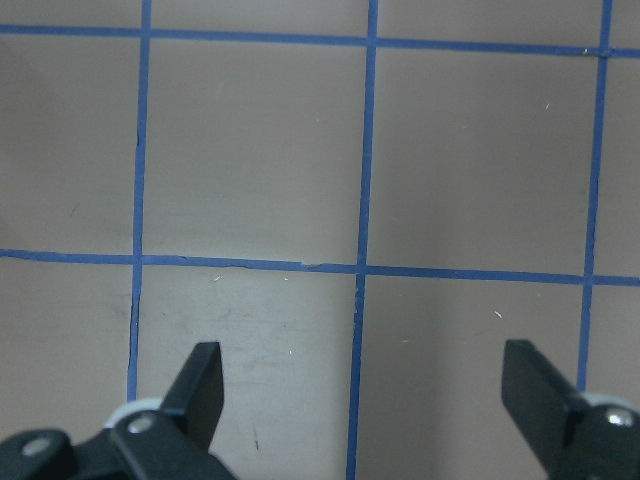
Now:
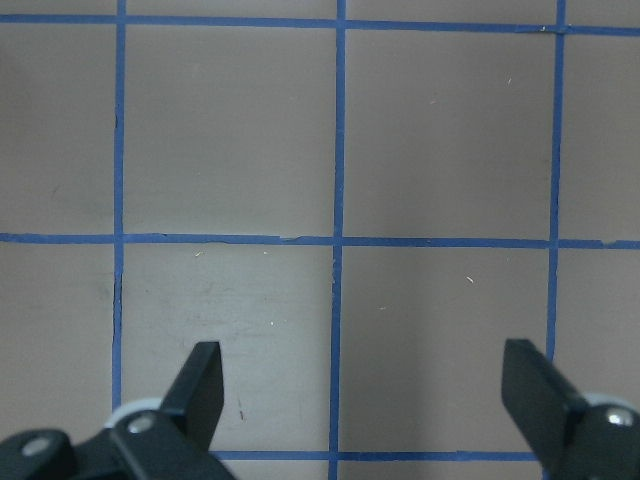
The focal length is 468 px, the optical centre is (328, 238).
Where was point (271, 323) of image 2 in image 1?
[290, 352]
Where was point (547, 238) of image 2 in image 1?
[581, 274]
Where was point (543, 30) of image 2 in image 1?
[585, 53]
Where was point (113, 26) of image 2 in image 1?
[137, 39]
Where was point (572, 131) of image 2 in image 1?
[612, 161]
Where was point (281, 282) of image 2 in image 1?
[301, 310]
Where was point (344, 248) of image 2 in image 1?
[368, 277]
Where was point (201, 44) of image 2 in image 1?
[226, 62]
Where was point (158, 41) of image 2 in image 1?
[182, 58]
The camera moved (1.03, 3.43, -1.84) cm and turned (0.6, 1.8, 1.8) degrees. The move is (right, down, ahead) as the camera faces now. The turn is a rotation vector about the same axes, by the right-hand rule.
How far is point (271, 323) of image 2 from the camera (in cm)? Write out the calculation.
Match in image 1: (290, 352)
Lens distortion: small
Corrected for the turn = (290, 352) rotated by (-0.6, -1.8, -1.8) degrees = (279, 359)
Parallax in y = 359 - 323 = 36 px
Pixels from centre = 359 - 238 = 121 px
Depth = (focal length · move down - pixels from centre · move ahead) / parallax = (468 · 3.43 - 121 · (-1.84)) / 36 = (1605.24 - (-222.64)) / 36 = 1827.88 / 36 = 50.8 cm
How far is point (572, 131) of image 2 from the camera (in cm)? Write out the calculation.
Match in image 1: (612, 161)
Lens distortion: small
Corrected for the turn = (612, 161) rotated by (-0.6, -1.8, -1.8) degrees = (589, 159)
Parallax in y = 159 - 131 = 28 px
Pixels from centre = 159 - 238 = -79 px
Depth = (focal length · move down - pixels from centre · move ahead) / parallax = (468 · 3.43 - (-79) · (-1.84)) / 28 = (1605.24 - 145.36) / 28 = 1459.88 / 28 = 52.1 cm
